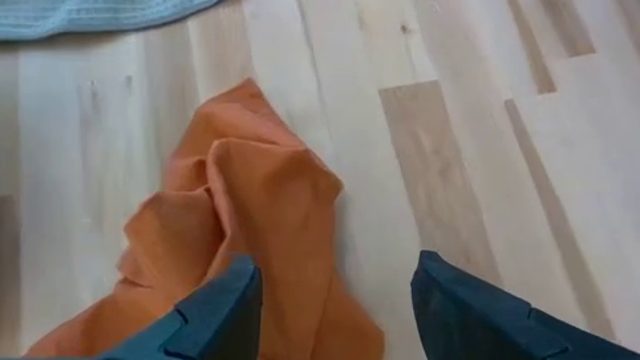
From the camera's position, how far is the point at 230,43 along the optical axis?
335 millimetres

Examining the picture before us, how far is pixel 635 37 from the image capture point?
1.172 feet

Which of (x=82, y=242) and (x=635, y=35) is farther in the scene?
(x=635, y=35)

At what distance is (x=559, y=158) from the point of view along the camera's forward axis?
31.9 centimetres

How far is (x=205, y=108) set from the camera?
0.998 feet

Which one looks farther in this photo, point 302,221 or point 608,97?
point 608,97

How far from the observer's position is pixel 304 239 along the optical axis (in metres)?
0.228

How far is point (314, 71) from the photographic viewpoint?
0.331 m

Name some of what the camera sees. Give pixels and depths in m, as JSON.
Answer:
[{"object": "orange towel", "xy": [266, 237], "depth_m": 0.216}]

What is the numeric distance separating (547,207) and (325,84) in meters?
0.180

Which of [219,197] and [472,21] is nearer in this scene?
[219,197]

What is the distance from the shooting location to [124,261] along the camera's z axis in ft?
0.858

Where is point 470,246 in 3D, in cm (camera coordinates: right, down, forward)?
(10.1, 4.5, 29.4)

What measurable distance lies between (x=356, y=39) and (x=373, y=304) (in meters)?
0.202

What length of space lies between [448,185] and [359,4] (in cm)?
16.3

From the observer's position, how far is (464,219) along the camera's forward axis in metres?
0.299

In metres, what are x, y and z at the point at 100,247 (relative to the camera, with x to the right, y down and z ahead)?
(-0.147, 0.045, 0.277)
